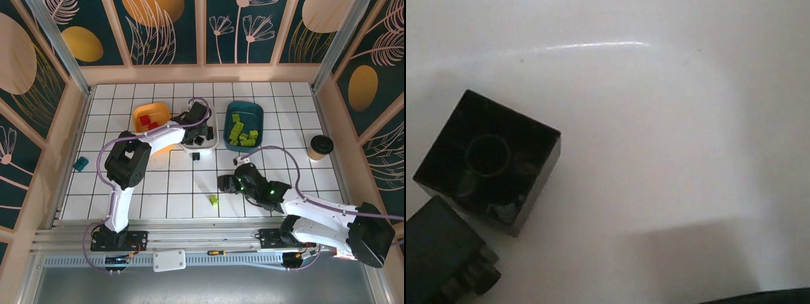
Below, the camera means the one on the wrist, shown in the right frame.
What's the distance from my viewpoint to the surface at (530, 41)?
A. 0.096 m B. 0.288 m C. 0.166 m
C. 0.166 m
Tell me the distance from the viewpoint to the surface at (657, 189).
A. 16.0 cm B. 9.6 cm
A. 16.0 cm
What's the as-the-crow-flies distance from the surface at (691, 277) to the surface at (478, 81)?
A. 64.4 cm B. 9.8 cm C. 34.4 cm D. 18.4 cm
B. 9.8 cm
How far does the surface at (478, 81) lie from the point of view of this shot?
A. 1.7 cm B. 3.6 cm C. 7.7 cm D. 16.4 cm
D. 16.4 cm
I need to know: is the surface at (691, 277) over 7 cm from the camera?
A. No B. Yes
B. Yes
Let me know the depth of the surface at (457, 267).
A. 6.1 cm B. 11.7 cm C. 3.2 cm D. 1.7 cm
B. 11.7 cm
